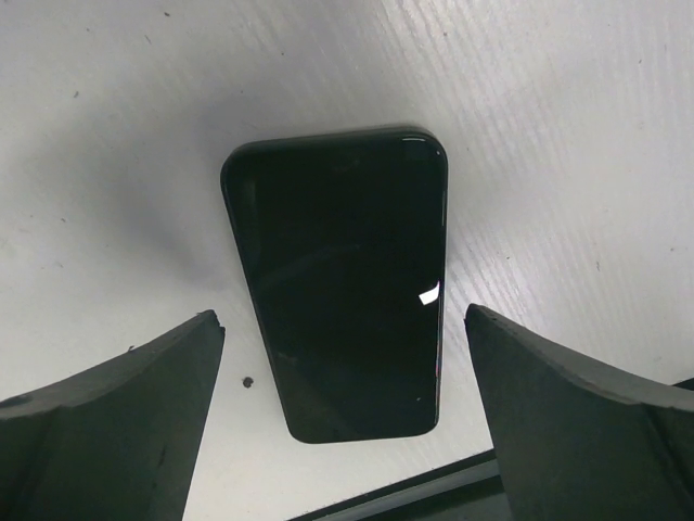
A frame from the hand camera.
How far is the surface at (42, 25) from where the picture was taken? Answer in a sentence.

Seen from the camera, the surface at (42, 25) lies at a depth of 4.5in.

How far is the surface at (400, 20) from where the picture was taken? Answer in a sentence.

Seen from the camera, the surface at (400, 20) lies at a depth of 4.5in.

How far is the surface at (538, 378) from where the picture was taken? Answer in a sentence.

Seen from the camera, the surface at (538, 378) lies at a depth of 3.7in.

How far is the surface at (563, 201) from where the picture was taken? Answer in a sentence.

Seen from the camera, the surface at (563, 201) lies at a depth of 5.7in.

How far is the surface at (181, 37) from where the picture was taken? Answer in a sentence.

Seen from the camera, the surface at (181, 37) lies at a depth of 4.5in.

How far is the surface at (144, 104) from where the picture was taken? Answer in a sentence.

Seen from the camera, the surface at (144, 104) lies at a depth of 4.9in.

